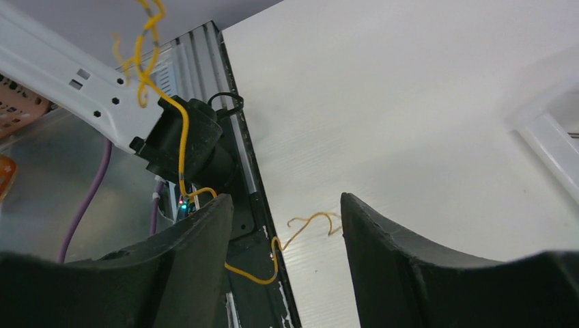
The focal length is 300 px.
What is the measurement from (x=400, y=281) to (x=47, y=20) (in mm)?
650

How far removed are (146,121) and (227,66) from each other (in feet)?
0.939

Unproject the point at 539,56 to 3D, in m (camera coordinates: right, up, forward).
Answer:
(0.301, 0.130, 0.351)

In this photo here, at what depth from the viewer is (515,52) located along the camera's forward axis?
1.183 feet

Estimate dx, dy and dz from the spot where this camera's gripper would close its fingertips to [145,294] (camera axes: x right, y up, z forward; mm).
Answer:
(-28, -10, -89)

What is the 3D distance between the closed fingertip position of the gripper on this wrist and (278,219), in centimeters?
22.7

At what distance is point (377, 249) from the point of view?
88mm

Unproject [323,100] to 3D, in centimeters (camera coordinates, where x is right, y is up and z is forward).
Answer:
(5.1, 9.1, 41.6)

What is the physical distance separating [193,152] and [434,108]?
0.290 meters

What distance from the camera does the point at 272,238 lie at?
0.365 m

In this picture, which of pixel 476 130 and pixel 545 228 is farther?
pixel 476 130

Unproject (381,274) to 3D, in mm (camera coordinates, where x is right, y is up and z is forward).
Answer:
(27, -32, 86)

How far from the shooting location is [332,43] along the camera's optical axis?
17.69 inches

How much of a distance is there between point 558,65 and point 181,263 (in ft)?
1.489

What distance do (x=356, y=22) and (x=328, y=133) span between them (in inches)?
7.59

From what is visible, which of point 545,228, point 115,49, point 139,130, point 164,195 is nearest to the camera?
point 139,130

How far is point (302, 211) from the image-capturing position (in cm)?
36.5

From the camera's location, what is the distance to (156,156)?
272mm

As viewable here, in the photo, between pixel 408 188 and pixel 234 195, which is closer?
pixel 408 188

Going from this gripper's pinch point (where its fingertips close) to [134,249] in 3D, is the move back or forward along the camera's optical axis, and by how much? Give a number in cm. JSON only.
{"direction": "back", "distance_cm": 6.9}

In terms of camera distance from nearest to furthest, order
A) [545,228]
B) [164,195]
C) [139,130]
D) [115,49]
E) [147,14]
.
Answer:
[139,130] → [545,228] → [164,195] → [147,14] → [115,49]

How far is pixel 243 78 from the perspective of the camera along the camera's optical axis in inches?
18.76

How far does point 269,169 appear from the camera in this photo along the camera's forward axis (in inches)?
15.76

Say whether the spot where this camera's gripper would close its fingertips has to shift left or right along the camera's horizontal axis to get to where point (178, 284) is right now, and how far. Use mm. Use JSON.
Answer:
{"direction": "left", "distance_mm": 27}

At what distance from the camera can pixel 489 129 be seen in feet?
1.102

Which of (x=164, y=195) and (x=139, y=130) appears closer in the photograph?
(x=139, y=130)

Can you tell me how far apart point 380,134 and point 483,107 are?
12.2 cm
